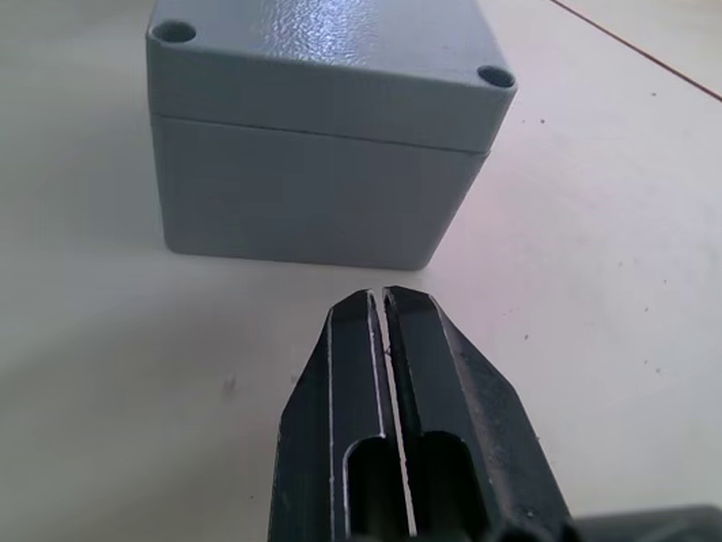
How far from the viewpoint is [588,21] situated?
28.7cm

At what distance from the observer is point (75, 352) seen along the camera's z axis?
116 mm

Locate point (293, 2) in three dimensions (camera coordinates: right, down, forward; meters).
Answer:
(-0.014, -0.055, 0.107)

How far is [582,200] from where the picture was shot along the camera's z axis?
0.187m

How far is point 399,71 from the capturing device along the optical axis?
9.8 centimetres

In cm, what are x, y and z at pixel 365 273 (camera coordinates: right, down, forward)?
(0.1, 0.1, 14.3)

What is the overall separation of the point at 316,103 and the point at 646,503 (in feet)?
0.376

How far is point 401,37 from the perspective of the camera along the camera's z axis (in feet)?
0.349

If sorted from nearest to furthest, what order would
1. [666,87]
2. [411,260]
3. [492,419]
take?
[492,419], [411,260], [666,87]

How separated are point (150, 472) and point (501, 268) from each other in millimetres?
107

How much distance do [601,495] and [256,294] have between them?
9.4 centimetres

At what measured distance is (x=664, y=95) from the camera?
25.2 cm

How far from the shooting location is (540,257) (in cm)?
16.3

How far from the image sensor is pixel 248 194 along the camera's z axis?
0.116m

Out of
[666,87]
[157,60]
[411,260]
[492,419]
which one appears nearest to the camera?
[492,419]

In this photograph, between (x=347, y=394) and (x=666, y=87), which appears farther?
(x=666, y=87)

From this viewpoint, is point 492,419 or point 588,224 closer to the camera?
point 492,419

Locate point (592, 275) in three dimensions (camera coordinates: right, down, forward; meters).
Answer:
(0.071, 0.001, 0.165)

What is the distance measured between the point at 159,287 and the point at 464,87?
8.6 cm

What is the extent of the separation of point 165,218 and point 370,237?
5.0 cm

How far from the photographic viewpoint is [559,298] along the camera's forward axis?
0.509 feet

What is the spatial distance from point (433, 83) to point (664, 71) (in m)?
0.227
